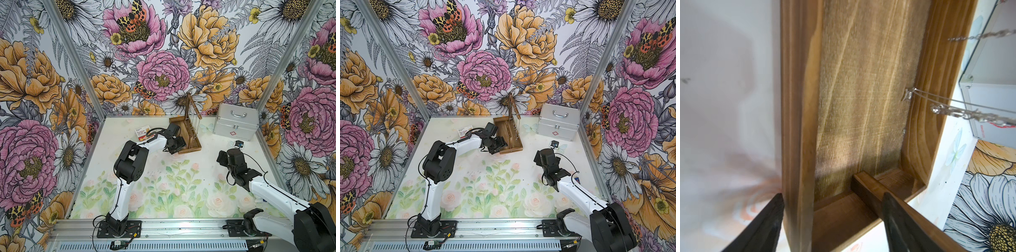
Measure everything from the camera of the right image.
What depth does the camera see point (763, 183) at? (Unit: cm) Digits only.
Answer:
9.1
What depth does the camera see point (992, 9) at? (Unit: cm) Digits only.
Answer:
26.2
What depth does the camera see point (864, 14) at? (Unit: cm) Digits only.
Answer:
10.1
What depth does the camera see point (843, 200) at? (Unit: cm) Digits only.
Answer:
12.6
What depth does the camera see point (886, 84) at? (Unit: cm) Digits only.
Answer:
13.5
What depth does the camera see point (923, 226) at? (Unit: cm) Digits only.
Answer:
8.8
